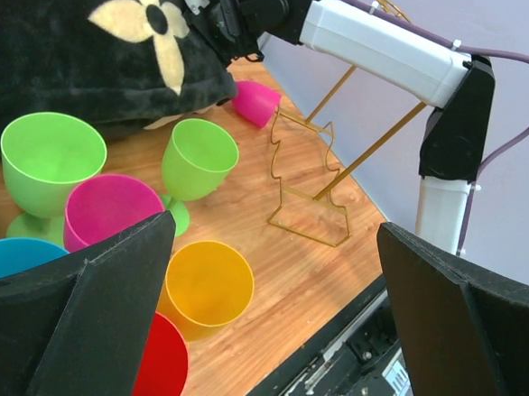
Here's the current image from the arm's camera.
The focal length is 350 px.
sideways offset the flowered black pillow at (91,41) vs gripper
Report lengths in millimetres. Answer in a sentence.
For the fingers to line up with the flowered black pillow at (91,41), the hand should shift 203 millimetres to the left.
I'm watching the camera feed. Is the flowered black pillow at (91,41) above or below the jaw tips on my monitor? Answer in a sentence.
In the shot, the flowered black pillow at (91,41) is above the jaw tips.
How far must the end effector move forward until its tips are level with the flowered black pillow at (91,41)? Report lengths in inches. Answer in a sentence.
Measured along the approach axis, the fingertips are short of the flowered black pillow at (91,41) by 11 inches.
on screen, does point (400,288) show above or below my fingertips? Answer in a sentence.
Point (400,288) appears below the fingertips in the picture.
